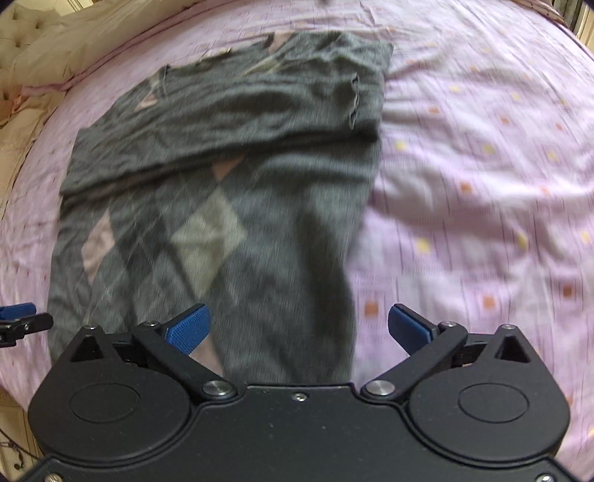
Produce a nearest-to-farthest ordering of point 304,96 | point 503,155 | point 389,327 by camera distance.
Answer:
point 389,327, point 503,155, point 304,96

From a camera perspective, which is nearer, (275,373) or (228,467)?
(228,467)

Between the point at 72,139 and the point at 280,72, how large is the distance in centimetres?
41.8

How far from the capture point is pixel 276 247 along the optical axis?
0.187 metres

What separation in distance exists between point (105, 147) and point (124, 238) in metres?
0.163

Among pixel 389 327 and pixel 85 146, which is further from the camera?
pixel 85 146

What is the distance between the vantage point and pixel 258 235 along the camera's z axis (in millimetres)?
193

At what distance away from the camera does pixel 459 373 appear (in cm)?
5.6

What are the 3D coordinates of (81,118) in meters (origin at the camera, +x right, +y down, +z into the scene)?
(-0.446, -0.257, 0.388)

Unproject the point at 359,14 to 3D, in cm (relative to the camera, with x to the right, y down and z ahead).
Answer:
(8.9, -34.8, 30.4)

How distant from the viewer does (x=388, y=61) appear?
0.235 m

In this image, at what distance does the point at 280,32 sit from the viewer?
298 mm

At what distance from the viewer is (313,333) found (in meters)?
0.160

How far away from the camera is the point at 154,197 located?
233 millimetres

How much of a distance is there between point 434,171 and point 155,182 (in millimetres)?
247

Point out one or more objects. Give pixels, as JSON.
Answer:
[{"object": "cream quilt", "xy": [74, 41]}]

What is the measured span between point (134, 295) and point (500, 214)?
29.5cm

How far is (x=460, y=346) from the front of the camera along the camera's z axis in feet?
0.246
